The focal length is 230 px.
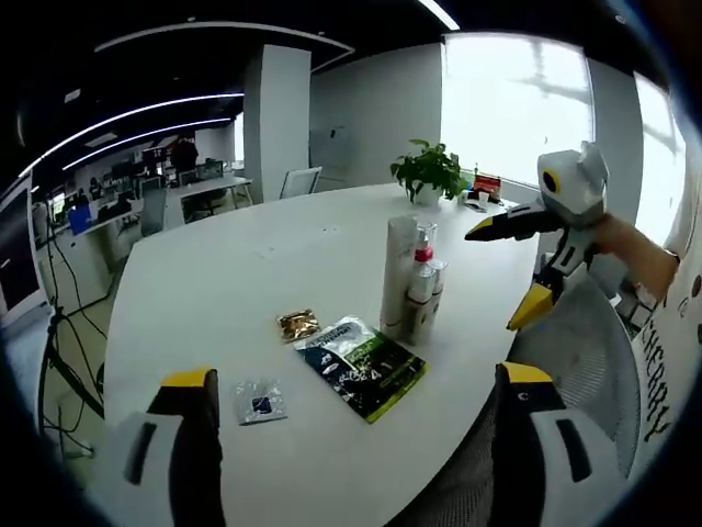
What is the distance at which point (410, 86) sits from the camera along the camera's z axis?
215.5 cm

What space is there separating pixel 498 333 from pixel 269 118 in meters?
2.99

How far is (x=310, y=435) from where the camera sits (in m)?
0.20

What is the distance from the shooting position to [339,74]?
268.8 cm

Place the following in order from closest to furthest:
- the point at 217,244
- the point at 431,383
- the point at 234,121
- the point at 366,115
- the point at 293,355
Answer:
the point at 431,383, the point at 293,355, the point at 217,244, the point at 366,115, the point at 234,121

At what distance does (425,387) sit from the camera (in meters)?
0.26

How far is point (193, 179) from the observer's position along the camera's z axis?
8.852ft

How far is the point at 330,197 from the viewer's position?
1228 millimetres

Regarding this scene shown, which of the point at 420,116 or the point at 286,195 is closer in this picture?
the point at 286,195

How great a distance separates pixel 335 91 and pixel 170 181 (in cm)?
298.3

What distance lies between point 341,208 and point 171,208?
1.80m

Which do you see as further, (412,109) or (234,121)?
(234,121)

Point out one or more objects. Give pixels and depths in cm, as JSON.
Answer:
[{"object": "green sachet", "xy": [362, 369], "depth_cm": 28.1}, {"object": "bottles", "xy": [416, 288], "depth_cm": 28.4}]

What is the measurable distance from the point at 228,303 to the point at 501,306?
0.54 meters

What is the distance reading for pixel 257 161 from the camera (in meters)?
2.50

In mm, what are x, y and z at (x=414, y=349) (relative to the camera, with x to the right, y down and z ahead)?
(85, 127, 314)

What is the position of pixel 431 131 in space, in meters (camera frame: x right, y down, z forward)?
(0.863, -1.500, 2.245)

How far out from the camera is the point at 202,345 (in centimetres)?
29.3
